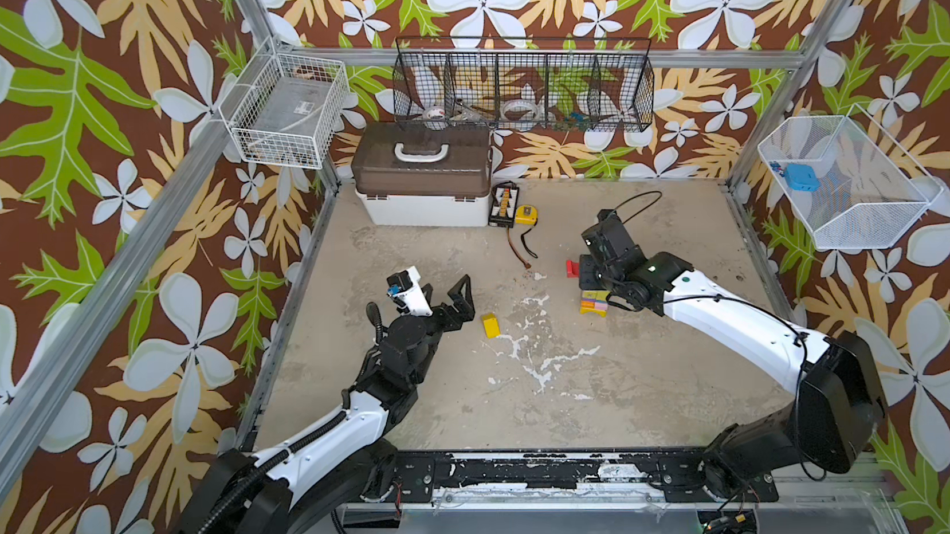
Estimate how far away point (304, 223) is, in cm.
112.0
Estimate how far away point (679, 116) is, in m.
1.10
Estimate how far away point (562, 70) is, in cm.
95.9
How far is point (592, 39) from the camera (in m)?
0.93
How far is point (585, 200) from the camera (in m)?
1.19
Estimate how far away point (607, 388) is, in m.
0.86
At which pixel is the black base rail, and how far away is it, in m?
(515, 476), 0.764 m
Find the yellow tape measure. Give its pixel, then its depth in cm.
(526, 214), 112.9 cm
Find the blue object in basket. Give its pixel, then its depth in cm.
(800, 176), 87.1 cm
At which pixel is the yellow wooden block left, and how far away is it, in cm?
(491, 322), 93.2 cm
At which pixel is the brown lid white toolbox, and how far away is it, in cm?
(413, 175), 97.3 cm
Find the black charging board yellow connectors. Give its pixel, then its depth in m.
(503, 202), 1.163 m
